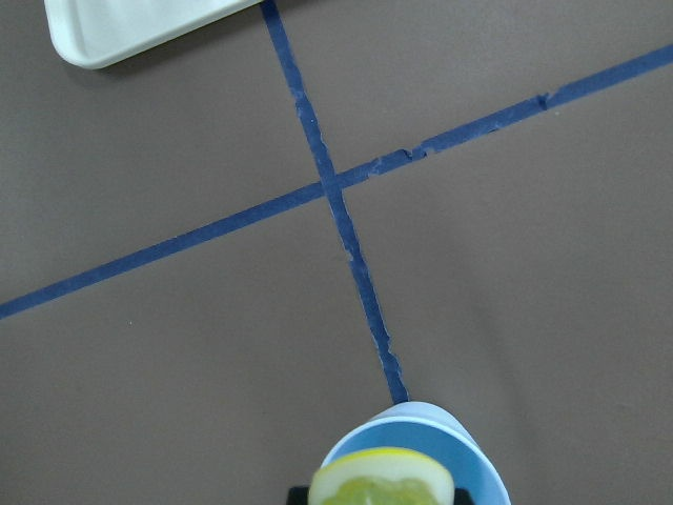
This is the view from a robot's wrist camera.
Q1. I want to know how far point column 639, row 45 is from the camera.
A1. The image puts point column 639, row 45 at a depth of 10.3 inches.

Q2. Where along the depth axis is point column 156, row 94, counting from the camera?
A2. Point column 156, row 94 sits 12.8 inches from the camera.

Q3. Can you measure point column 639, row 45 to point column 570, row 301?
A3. The 3D distance between point column 639, row 45 and point column 570, row 301 comes to 5.7 inches.

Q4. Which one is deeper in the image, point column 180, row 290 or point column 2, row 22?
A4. Comparing how far point column 2, row 22 and point column 180, row 290 are from the camera, the farther is point column 2, row 22.

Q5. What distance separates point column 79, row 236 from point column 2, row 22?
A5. Measured point to point, point column 79, row 236 and point column 2, row 22 are 7.1 inches apart.

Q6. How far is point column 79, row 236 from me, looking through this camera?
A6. The distance from the camera to point column 79, row 236 is 12.9 inches.

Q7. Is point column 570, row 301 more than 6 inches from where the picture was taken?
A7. Yes

